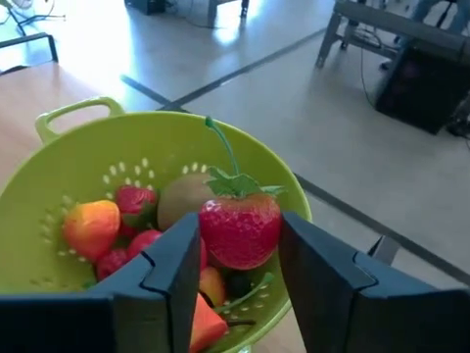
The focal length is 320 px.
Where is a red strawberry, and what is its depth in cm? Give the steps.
Pixel: (114, 260)
Endpoints: (96, 272), (126, 253)
Span in the image = √((126 - 96)² + (272 - 253)²) = 36 px
Real span ≈ 2.0 cm
Depth = focal length · real span / span in the image = 320 · 2.0 / 36 = 17.8 cm
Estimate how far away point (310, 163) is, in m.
1.886
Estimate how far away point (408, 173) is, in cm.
191.6
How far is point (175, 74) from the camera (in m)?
2.445
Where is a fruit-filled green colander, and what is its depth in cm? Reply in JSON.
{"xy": [137, 148], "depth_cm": 21.2}
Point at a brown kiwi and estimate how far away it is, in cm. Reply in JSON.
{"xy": [183, 196], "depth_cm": 17.4}
